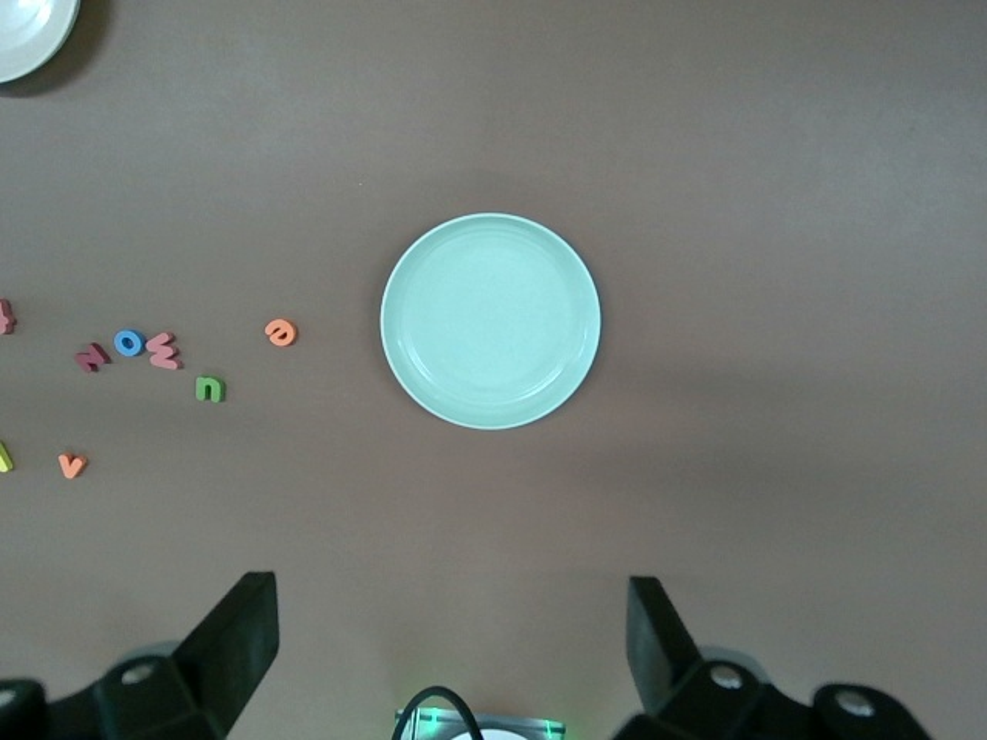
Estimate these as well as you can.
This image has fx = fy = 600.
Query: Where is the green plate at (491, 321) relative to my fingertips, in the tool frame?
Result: 0.9 cm right, 6.1 cm up, 40.6 cm forward
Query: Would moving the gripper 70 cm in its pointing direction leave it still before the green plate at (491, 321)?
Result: No
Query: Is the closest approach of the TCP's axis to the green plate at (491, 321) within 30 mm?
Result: No
